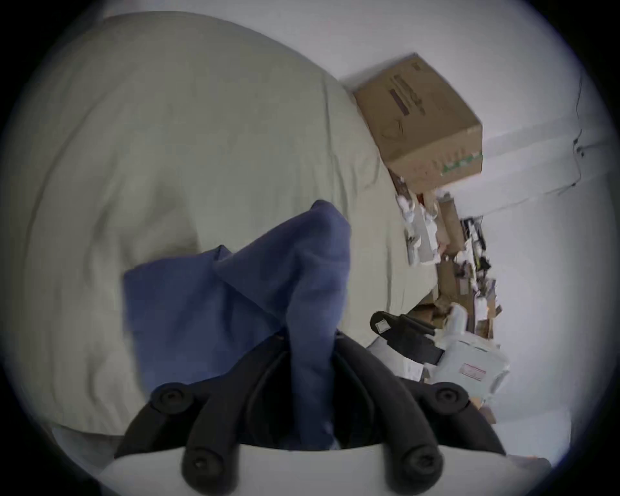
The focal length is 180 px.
I need the depth offset of the spot at pixel (x=383, y=278) relative to the spot at pixel (x=303, y=186), please.
A. 1 cm
B. 5 cm
C. 3 cm
D. 12 cm
D. 12 cm

Between the spot at pixel (x=383, y=278) and the spot at pixel (x=358, y=359), what's the distance?
A. 41 cm
B. 19 cm
A. 41 cm

depth of the spot at pixel (x=356, y=261) relative to the spot at pixel (x=358, y=359), how much more
A. 61 cm
B. 31 cm
B. 31 cm

